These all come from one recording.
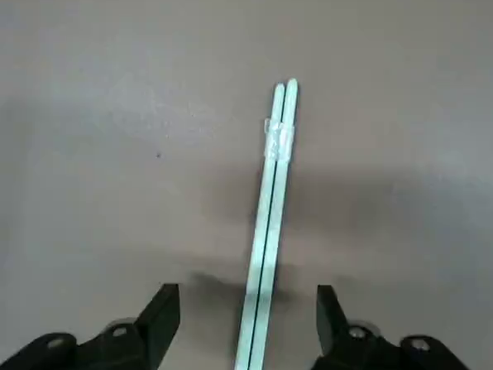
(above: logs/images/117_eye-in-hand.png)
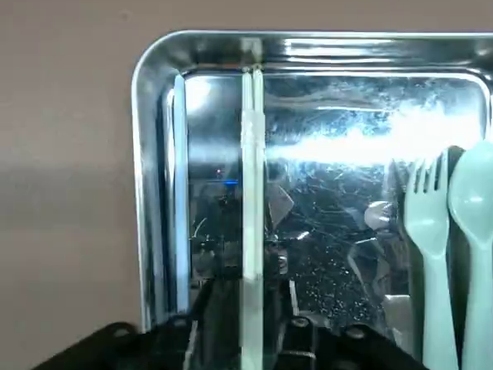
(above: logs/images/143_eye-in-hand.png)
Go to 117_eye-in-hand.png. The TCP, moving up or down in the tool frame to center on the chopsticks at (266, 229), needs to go 1.1 inches up.
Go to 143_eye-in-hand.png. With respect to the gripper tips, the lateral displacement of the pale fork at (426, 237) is 3.8 inches right.
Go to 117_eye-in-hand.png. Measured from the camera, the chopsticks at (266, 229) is 6.8 inches away.
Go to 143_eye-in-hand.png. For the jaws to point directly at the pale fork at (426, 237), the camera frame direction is up.
